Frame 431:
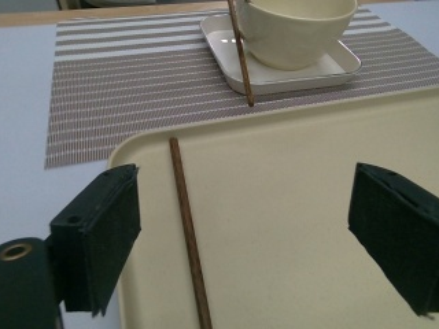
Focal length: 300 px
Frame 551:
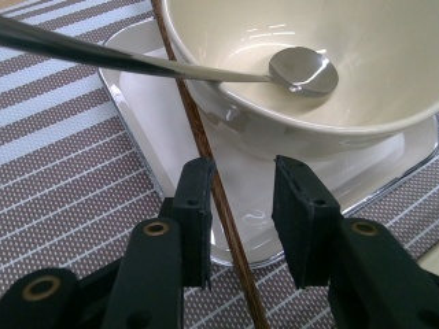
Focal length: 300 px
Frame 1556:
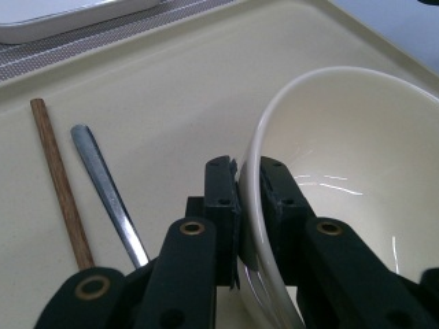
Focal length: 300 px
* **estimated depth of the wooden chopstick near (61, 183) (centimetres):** 14.3
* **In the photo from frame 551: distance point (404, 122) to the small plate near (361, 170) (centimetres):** 7.1
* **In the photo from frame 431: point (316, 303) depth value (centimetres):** 16.5
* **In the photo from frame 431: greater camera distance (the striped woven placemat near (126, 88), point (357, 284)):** striped woven placemat near (126, 88)
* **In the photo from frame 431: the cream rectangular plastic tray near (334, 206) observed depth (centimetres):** 20.9
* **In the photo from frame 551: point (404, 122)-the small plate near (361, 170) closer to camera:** point (404, 122)
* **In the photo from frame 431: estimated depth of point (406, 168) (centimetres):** 23.8
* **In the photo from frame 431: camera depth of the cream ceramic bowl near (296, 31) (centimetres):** 26.3
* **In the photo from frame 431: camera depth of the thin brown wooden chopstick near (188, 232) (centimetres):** 18.4
